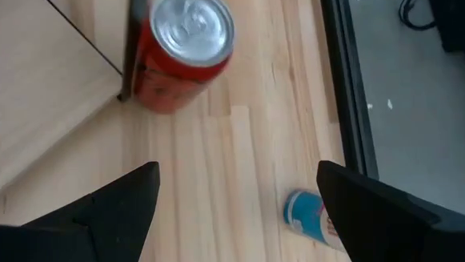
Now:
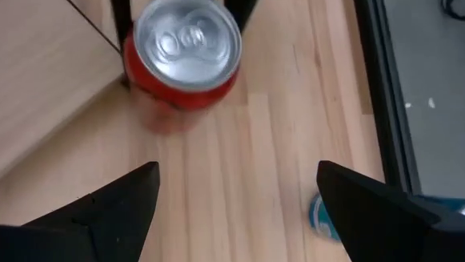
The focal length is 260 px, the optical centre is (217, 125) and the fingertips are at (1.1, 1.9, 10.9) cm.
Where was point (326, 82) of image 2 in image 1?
[299, 94]
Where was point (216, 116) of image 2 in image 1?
[202, 126]
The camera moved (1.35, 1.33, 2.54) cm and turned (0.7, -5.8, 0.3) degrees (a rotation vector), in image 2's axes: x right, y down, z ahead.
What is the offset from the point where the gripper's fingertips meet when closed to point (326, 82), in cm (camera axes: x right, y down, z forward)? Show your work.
Same point in image 1: (299, 94)
Lens distortion: small
Corrected for the turn = (299, 94) rotated by (-0.7, 5.8, -0.3) degrees = (329, 96)
Disparity in y = 96 - 82 = 14 px
Pixels from centre = 96 - 125 = -29 px
Depth = (focal length * move down - pixels from centre * move ahead) / disparity = (260 * 1.33 - (-29) * 2.54) / 14 = (345.8 - (-73.66)) / 14 = 419.46 / 14 = 30.0 cm
Right of the camera = (x - centre x) * depth / focal length = (326 - 217) * 30.0 / 260 = 12.6 cm
Down from the camera = (y - centre y) * depth / focal length = (82 - 125) * 30.0 / 260 = -5.0 cm
Offset = (right, down, depth) - fingertips = (12.6, -5.0, 30.0) - (1.1, 1.9, 10.9) = (11.5, -6.9, 19.1) cm
Would closing now pinch that exact spot? no
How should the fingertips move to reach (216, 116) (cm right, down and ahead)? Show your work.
Same point in image 1: (202, 126)
Lens distortion: small
Corrected for the turn = (202, 126) rotated by (-0.7, 5.8, -0.3) degrees = (228, 129)
Disparity in y = 129 - 116 = 13 px
Pixels from centre = 129 - 125 = 4 px
Depth = (focal length * move down - pixels from centre * move ahead) / disparity = (260 * 1.33 - 4 * 2.54) / 13 = (345.8 - 10.16) / 13 = 335.64 / 13 = 25.8 cm
Right of the camera = (x - centre x) * depth / focal length = (216 - 217) * 25.8 / 260 = -0.1 cm
Down from the camera = (y - centre y) * depth / focal length = (116 - 125) * 25.8 / 260 = -0.9 cm
Offset = (right, down, depth) - fingertips = (-0.1, -0.9, 25.8) - (1.1, 1.9, 10.9) = (-1.2, -2.8, 14.9) cm
Would closing now pinch that exact spot? no
